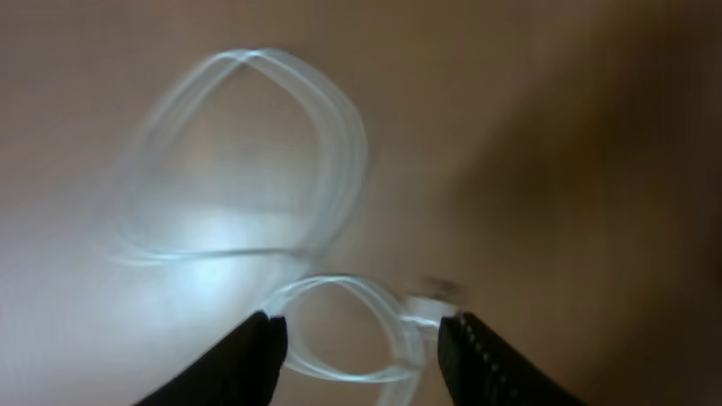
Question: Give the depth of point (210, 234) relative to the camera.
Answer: Measured from the camera, point (210, 234) is 23.0cm away.

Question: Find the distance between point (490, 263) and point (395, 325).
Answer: The straight-line distance between point (490, 263) and point (395, 325) is 6.9cm.

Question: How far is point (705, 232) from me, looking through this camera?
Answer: The estimated depth of point (705, 232) from the camera is 20.2cm.

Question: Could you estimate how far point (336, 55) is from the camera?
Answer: The distance from the camera to point (336, 55) is 20.8cm.

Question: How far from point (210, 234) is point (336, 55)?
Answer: The distance separating point (336, 55) and point (210, 234) is roughly 13.3cm.

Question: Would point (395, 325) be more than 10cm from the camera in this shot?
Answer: Yep

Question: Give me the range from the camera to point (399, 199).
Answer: The camera is separated from point (399, 199) by 21.6cm.

